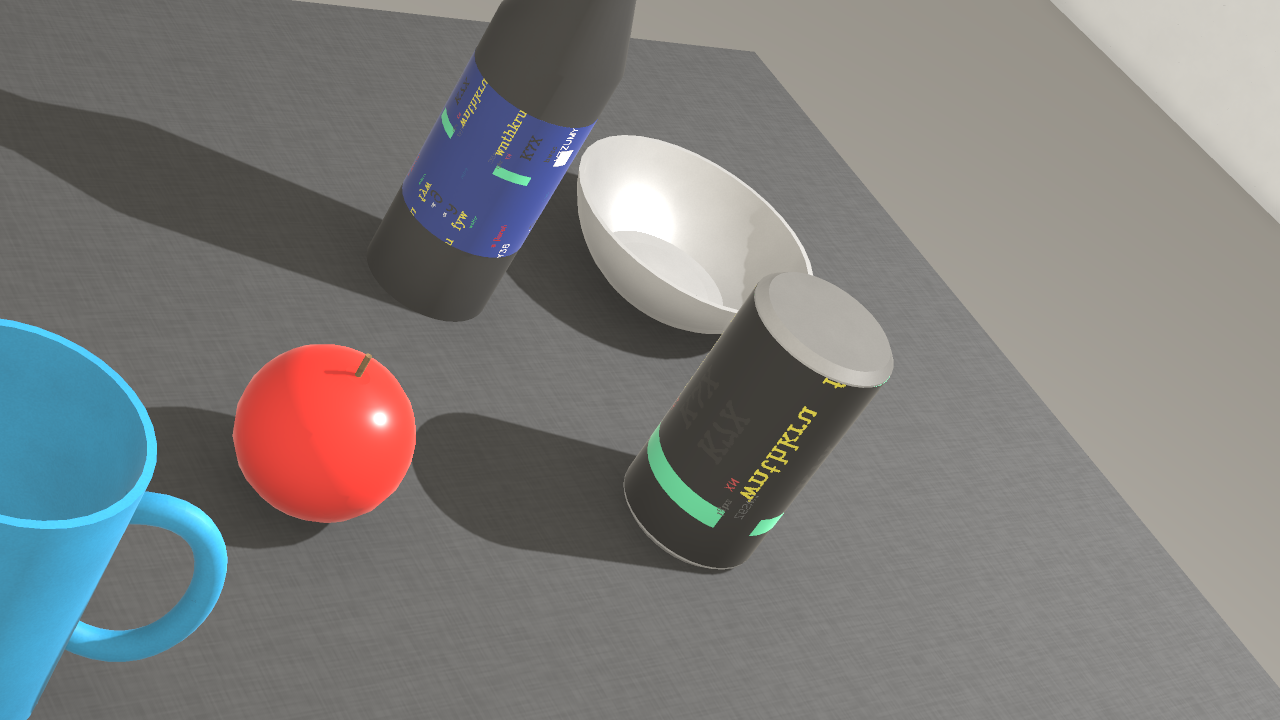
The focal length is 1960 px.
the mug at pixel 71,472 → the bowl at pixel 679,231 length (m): 0.470
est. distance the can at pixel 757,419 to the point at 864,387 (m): 0.045
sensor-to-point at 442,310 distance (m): 0.879
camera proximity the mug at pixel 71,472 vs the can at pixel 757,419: mug
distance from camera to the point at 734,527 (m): 0.825
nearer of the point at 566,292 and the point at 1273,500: point at 566,292
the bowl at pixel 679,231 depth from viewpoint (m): 1.027
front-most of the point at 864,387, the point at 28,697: point at 28,697
